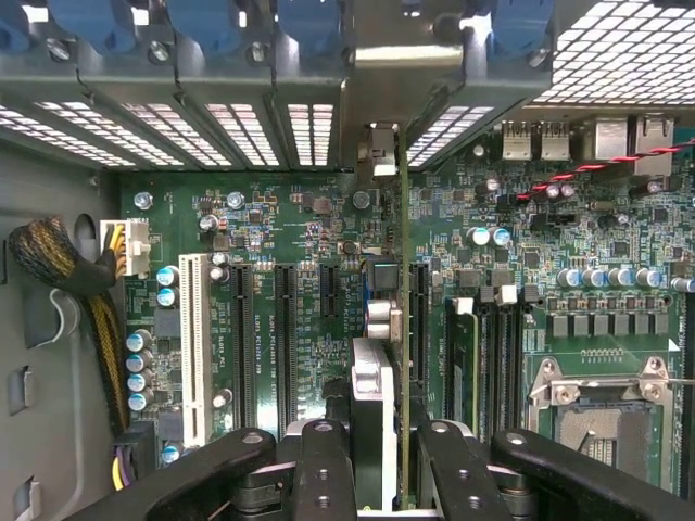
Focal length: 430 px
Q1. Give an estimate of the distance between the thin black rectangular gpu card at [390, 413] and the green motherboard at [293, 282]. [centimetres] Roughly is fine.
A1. Best guess: 10 cm.

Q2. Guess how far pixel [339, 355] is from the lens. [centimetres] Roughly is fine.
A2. 20 cm or so.

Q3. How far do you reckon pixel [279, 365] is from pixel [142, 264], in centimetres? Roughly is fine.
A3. I get 8 cm.

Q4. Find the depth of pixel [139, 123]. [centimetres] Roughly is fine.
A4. Roughly 12 cm.

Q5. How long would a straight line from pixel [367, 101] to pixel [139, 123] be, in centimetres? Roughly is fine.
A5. Just about 6 cm.

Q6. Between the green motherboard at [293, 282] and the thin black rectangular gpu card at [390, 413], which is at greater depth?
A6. That's the green motherboard.

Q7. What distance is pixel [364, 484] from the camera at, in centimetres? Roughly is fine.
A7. I'd estimate 12 cm.

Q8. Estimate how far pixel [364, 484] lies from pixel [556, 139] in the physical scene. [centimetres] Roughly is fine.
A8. It comes to 16 cm.

